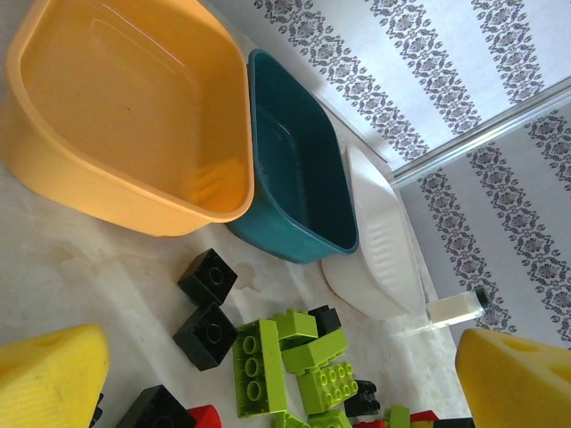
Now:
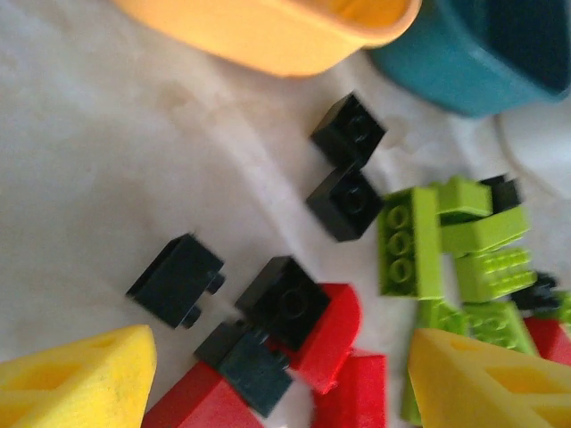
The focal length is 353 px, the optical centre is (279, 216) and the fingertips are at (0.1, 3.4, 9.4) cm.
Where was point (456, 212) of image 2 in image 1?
[294, 337]
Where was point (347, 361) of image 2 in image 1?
out of view
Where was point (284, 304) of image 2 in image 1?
out of view
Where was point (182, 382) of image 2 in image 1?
out of view
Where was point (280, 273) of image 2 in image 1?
[152, 401]
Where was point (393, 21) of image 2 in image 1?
[233, 209]
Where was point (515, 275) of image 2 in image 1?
[344, 385]
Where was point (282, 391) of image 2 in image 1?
out of view
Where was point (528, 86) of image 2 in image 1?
[331, 244]
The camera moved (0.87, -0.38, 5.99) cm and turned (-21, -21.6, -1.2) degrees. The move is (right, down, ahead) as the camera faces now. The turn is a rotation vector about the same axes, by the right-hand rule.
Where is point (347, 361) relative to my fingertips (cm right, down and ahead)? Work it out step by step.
In image 1: out of view, so can't triangulate
Depth: about 16.7 cm
Right of the camera = (x - centre x) * depth / focal length = (347 - 279) * 16.7 / 353 = 3.2 cm
Down from the camera = (y - centre y) * depth / focal length = (361 - 216) * 16.7 / 353 = 6.9 cm
Offset = (right, down, depth) - fingertips = (3.2, 6.9, 16.7) - (0.1, 3.4, 9.4) = (3.1, 3.5, 7.3) cm
Between the fingers? no
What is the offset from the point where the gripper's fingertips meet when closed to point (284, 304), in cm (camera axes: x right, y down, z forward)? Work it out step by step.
In image 1: out of view, so can't triangulate
Depth: about 15.9 cm
Right of the camera = (x - centre x) * depth / focal length = (284 - 279) * 15.9 / 353 = 0.2 cm
Down from the camera = (y - centre y) * depth / focal length = (304 - 216) * 15.9 / 353 = 4.0 cm
Offset = (right, down, depth) - fingertips = (0.2, 4.0, 15.9) - (0.1, 3.4, 9.4) = (0.1, 0.6, 6.5) cm
Between the fingers? no
